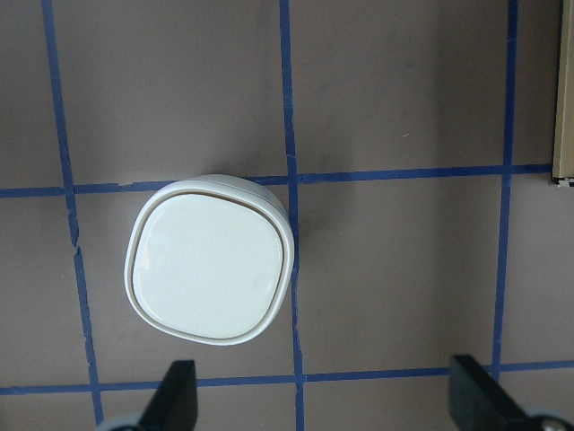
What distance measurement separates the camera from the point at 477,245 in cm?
47.2

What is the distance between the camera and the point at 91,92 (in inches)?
17.03

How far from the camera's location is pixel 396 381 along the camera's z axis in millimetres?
501

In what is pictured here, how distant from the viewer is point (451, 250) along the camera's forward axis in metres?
0.473

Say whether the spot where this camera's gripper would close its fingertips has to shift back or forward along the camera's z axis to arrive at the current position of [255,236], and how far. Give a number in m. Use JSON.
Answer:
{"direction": "forward", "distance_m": 0.164}

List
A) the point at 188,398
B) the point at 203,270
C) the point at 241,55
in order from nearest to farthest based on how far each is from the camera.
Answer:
the point at 188,398, the point at 203,270, the point at 241,55

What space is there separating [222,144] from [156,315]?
0.195 meters

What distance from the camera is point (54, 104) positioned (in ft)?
1.423

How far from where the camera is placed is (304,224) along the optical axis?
0.464m

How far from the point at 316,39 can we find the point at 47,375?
49.6cm

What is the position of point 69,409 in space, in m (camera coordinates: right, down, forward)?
(-0.272, 0.239, 0.503)

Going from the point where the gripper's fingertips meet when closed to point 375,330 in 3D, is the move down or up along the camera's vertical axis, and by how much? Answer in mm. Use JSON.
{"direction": "down", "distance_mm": 79}

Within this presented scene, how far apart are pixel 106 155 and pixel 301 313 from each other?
28.0cm

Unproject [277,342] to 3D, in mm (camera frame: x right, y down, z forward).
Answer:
(-18, 153, 490)

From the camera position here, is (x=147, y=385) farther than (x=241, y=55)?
Yes

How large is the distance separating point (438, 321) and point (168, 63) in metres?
0.418

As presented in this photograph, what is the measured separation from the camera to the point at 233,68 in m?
0.432

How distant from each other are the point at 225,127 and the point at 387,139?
17.4cm

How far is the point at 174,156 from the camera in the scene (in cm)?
44.8

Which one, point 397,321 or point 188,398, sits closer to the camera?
point 188,398

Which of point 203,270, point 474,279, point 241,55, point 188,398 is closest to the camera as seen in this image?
point 188,398

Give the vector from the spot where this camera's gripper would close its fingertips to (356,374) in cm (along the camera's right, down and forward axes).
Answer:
(6.6, 13.5, 33.9)

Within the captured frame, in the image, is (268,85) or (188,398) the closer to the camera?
(188,398)

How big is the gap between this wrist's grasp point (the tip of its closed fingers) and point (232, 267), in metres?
0.179

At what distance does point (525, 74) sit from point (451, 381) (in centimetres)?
40.7

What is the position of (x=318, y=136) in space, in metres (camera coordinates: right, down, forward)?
(0.028, -0.082, 0.447)

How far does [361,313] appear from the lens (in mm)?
485
